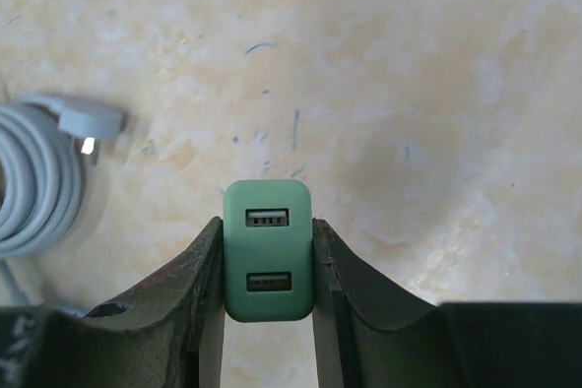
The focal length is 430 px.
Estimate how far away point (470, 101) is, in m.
0.23
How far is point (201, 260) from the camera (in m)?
0.10
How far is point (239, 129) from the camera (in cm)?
26.7
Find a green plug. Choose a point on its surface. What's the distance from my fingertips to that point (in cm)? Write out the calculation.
Where the fingertips would meet: pixel (274, 224), depth ~ 14.9 cm
Green plug: pixel (269, 275), depth ~ 11.9 cm
Forward = object depth - fingertip depth = 11.9 - 14.9 = -3.0 cm
Right of the fingertips ~ -0.1 cm
Down from the fingertips ~ 1.0 cm
Straight-line distance = sqrt(forward**2 + right**2 + down**2) = sqrt((-3.0)**2 + (-0.1)**2 + 1.0**2) = 3.2 cm
